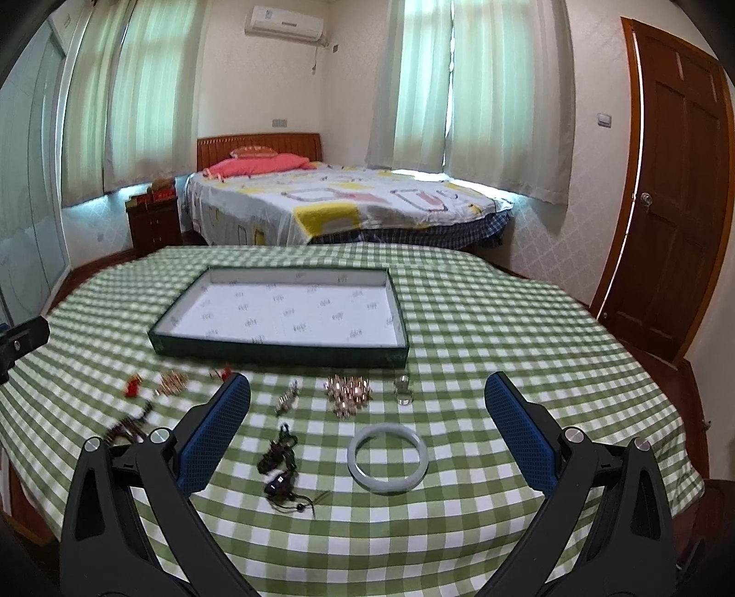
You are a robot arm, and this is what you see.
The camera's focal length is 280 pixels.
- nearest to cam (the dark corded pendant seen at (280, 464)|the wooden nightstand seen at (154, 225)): The dark corded pendant
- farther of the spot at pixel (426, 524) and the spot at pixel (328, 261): The spot at pixel (328, 261)
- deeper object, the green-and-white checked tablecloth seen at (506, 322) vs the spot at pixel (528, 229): The spot at pixel (528, 229)
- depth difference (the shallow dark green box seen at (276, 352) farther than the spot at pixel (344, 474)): 9.6cm
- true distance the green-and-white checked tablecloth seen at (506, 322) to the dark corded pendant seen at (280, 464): 38.5cm
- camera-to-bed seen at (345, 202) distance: 85.6cm
